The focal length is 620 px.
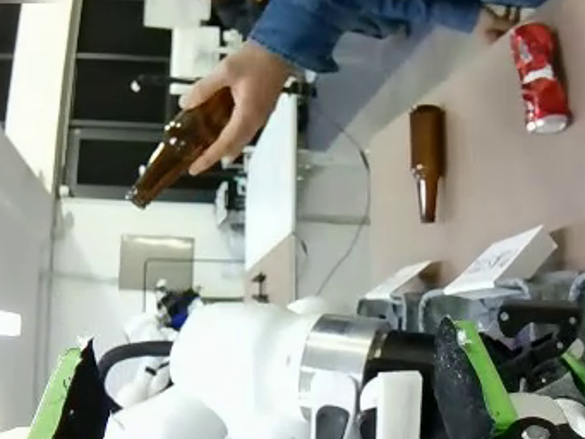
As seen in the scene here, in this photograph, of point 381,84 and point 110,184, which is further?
point 110,184

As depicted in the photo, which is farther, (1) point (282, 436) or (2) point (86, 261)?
(2) point (86, 261)

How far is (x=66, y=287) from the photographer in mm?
5244

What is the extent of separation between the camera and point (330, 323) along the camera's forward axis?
1.510ft

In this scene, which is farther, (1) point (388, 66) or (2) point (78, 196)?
(2) point (78, 196)

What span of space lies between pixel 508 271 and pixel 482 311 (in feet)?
0.633

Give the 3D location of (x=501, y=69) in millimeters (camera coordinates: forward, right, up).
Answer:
(832, 295, 207)

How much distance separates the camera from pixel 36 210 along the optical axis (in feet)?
16.444

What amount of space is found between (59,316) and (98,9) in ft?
10.157

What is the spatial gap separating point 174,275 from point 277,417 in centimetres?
501.0

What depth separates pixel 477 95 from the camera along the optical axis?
2.960 feet

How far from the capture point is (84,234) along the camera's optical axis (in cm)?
537.7

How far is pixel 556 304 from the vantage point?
0.401m

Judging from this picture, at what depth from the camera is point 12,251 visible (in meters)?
4.343

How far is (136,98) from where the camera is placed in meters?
5.740

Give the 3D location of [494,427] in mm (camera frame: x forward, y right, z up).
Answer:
(109, 38, -39)

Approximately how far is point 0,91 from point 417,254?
17.564 feet
